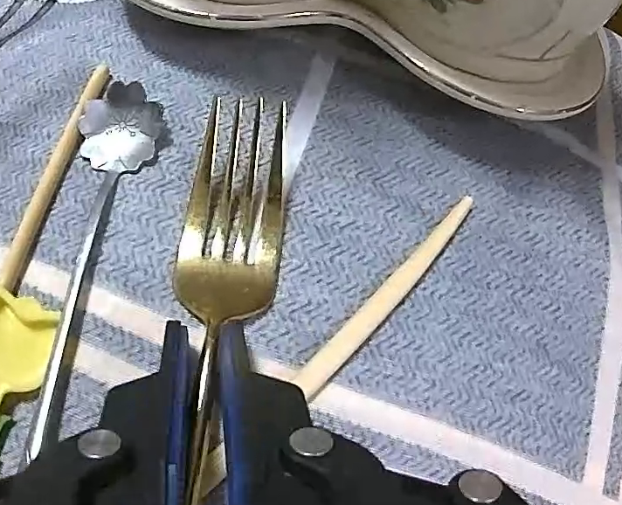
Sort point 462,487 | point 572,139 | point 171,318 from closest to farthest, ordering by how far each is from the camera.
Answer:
point 462,487
point 171,318
point 572,139

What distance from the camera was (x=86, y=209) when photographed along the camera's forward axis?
14.0cm

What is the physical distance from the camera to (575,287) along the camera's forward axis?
15.0 centimetres

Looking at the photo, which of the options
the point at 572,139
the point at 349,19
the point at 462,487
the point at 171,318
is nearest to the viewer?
the point at 462,487

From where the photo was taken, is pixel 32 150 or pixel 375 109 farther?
pixel 375 109

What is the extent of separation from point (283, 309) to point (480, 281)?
56mm

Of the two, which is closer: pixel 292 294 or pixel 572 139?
pixel 292 294

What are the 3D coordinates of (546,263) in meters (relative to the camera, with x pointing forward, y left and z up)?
(0.153, -0.072, -0.004)

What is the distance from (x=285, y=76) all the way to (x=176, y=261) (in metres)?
0.076

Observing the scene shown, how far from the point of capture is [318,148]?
0.160 metres

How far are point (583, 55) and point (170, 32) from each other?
0.480ft

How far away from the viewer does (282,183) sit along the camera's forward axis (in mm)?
149

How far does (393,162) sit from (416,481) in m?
0.103

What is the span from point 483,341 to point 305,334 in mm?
49

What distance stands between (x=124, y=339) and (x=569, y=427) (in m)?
0.120

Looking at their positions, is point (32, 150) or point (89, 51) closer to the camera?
point (32, 150)

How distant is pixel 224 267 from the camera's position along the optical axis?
0.444ft

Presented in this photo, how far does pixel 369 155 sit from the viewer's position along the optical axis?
0.161 metres

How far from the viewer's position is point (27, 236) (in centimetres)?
13.2

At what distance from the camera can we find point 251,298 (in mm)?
133

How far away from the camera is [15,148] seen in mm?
146

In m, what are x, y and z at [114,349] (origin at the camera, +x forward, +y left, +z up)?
(0.124, 0.047, -0.024)

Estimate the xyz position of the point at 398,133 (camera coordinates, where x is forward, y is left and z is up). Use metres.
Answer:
(0.167, -0.029, 0.037)
